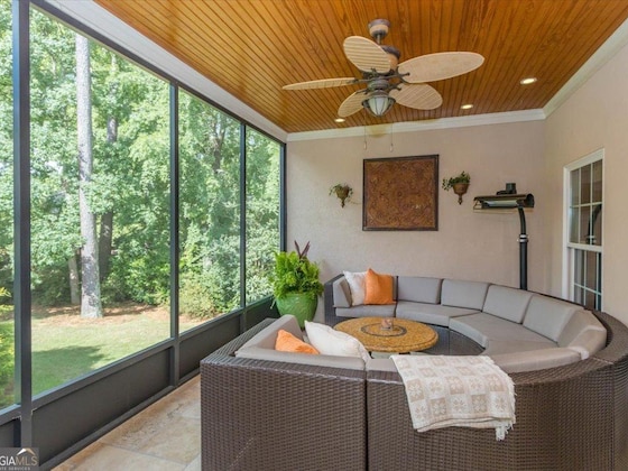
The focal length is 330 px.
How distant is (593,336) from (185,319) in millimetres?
3237

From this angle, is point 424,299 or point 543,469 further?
point 424,299

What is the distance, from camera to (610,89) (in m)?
2.54

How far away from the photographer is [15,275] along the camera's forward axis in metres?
1.93

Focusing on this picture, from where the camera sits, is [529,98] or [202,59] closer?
[202,59]

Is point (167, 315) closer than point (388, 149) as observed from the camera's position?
Yes

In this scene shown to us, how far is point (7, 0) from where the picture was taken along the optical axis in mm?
1906

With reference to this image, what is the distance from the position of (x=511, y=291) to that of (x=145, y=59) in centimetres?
418

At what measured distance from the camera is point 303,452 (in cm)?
163

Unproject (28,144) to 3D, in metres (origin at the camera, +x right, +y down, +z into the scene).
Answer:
(-1.63, -0.52, 1.97)

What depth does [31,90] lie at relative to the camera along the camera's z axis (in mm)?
2029

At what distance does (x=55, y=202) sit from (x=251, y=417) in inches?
71.9

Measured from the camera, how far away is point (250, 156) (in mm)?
4494

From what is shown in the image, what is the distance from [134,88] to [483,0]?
8.81 ft

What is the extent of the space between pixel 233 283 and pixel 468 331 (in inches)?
107

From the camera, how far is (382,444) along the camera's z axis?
1530mm

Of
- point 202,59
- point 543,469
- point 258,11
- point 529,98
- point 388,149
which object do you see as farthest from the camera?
point 388,149

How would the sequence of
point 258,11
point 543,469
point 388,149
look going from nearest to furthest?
point 543,469 → point 258,11 → point 388,149

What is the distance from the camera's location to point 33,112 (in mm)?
2040

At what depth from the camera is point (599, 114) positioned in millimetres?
2718

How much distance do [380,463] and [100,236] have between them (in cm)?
236

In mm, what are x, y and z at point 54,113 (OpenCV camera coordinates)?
(-1645, -773, 2172)

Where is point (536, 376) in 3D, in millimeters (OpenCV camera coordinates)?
(1030, 650, 1482)
